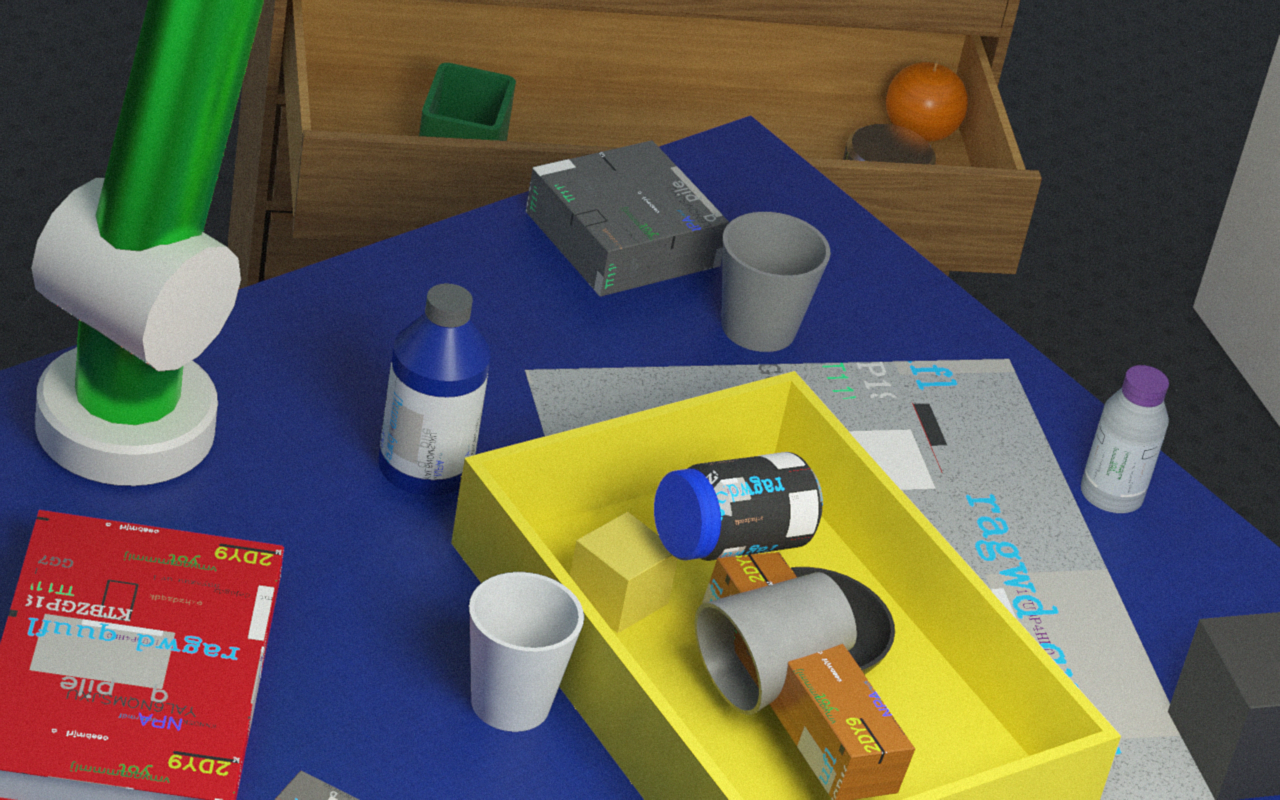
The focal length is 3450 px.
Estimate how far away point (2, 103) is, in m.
3.780
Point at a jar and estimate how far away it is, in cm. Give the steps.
Pixel: (738, 507)
Edges: (655, 519), (821, 495)
Apparent size = sqrt((821 - 655)**2 + (519 - 495)**2) = 168 px
Real size ~ 10.8 cm
Depth = focal length * real size / apparent size = 3450 * 10.8 / 168 = 221.8 cm
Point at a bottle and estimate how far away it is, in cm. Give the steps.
Pixel: (1127, 442)
Edges: (1106, 510), (1150, 367)
Apparent size = sqrt((1150 - 1106)**2 + (510 - 367)**2) = 150 px
Real size ~ 11.0 cm
Depth = focal length * real size / apparent size = 3450 * 11.0 / 150 = 253.0 cm
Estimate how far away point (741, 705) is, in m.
2.171
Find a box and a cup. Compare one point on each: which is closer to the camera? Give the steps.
Box: at (626, 217), depth ~ 253.8 cm
Cup: at (520, 647), depth ~ 211.0 cm
Depths: 211.0 < 253.8
Closer to the camera: cup
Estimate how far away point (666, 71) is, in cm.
330.4
